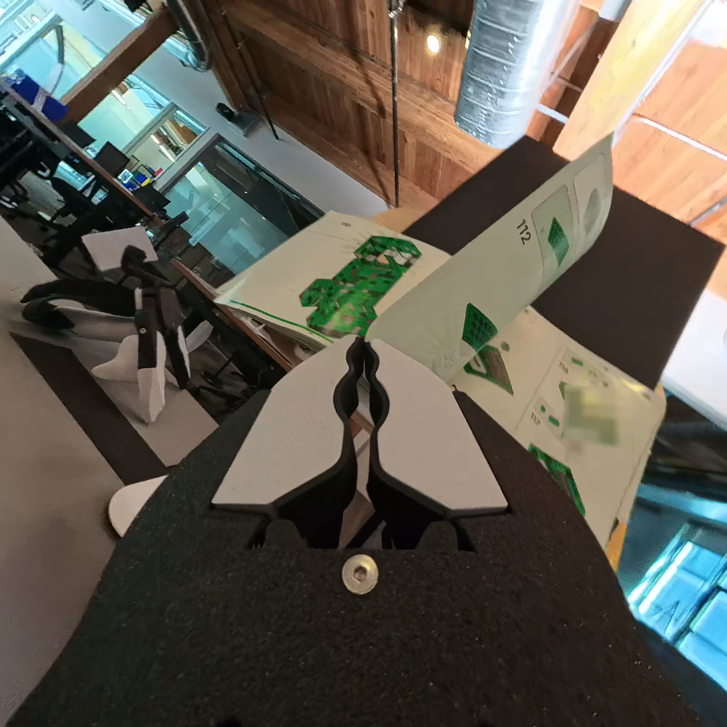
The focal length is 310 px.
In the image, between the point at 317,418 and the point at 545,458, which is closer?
the point at 317,418

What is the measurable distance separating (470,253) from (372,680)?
15.4 centimetres

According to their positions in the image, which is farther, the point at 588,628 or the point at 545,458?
the point at 545,458

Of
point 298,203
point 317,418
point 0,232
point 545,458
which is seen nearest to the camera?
point 317,418

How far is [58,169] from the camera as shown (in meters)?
3.313

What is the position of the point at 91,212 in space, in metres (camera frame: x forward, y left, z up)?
(2.351, 2.100, 1.163)

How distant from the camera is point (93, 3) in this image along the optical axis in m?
4.502

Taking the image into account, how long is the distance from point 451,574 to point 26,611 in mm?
196

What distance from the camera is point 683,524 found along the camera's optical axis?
445.6cm

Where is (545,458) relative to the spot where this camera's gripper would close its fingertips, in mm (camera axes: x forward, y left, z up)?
(78, -132, -79)

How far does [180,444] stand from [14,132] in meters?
4.214

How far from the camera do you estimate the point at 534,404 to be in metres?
0.237

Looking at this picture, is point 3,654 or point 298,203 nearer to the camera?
point 3,654

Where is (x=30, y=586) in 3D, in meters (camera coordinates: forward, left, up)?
(0.140, 0.153, -0.103)

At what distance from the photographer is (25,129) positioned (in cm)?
258.5

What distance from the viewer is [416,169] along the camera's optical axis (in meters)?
3.894

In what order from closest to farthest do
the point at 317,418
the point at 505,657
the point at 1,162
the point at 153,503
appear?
the point at 505,657 → the point at 153,503 → the point at 317,418 → the point at 1,162

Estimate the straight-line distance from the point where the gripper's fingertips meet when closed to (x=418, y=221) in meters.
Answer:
0.263

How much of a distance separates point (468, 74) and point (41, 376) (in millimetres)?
2324

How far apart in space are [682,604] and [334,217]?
21.239 ft

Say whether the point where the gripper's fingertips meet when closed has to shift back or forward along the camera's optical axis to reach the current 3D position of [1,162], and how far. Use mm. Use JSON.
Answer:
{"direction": "forward", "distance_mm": 2455}

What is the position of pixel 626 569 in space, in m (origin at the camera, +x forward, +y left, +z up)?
(4.467, -3.857, -3.020)

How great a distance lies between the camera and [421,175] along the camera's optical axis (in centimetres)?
392.2

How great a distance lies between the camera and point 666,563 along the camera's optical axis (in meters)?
4.397

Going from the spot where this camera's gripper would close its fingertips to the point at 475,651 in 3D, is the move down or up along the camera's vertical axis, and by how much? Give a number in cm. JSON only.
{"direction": "down", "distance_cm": 4.9}

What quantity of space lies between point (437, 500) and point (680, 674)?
447.7cm

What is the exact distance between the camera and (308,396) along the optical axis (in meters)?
0.092
